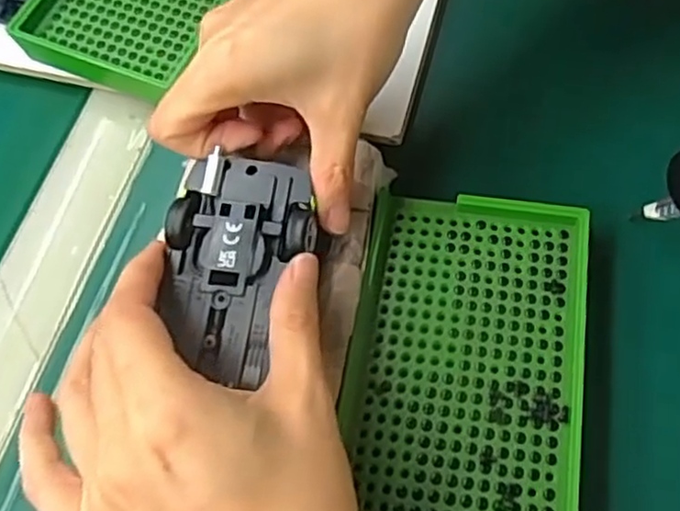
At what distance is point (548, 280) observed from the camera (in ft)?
0.953

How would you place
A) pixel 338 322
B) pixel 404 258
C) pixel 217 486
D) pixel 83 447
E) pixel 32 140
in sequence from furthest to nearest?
pixel 32 140
pixel 404 258
pixel 338 322
pixel 83 447
pixel 217 486

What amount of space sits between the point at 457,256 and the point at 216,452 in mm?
132

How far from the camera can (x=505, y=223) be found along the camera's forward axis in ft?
0.992

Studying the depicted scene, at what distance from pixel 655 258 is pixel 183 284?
0.648 feet

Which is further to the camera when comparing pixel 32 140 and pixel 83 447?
pixel 32 140

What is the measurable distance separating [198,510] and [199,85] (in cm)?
13.5

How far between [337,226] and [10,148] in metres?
0.199

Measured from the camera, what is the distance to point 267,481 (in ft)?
0.700

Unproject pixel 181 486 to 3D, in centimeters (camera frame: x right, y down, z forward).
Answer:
(-4.1, 6.1, 21.3)

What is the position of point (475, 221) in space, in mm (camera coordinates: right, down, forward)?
(60, -15, 305)

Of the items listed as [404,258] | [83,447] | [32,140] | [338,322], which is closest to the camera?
[83,447]

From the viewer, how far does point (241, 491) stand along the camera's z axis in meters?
0.211

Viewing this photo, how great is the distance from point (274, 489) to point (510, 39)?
22.7 centimetres

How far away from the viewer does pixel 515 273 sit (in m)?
0.294

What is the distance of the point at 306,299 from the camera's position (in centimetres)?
25.0

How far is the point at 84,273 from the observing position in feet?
1.121

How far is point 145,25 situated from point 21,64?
0.223ft

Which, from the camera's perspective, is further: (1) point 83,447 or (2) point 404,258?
(2) point 404,258

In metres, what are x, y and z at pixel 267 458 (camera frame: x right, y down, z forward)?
(-0.019, 0.055, 0.216)

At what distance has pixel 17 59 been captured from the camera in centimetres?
37.2

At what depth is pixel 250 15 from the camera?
250 mm

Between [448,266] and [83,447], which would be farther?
[448,266]
